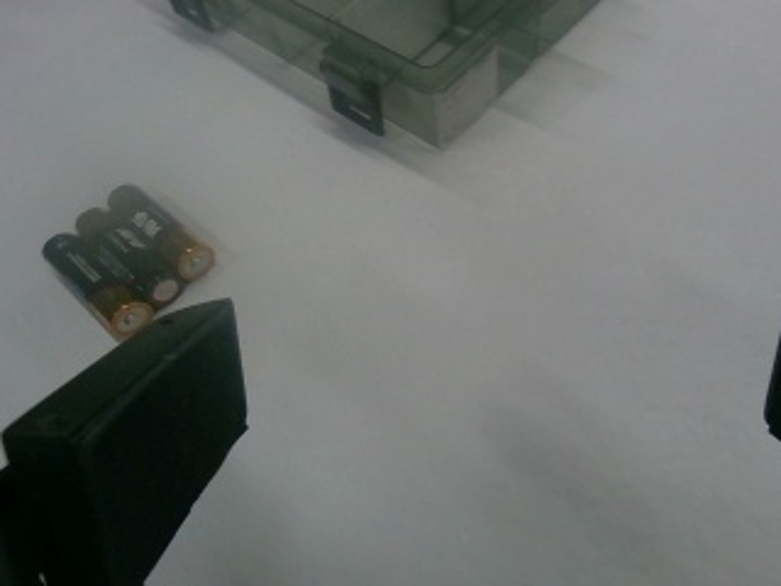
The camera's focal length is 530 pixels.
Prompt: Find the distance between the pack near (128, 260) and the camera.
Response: 18.6 cm

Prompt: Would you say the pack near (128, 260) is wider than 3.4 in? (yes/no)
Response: no

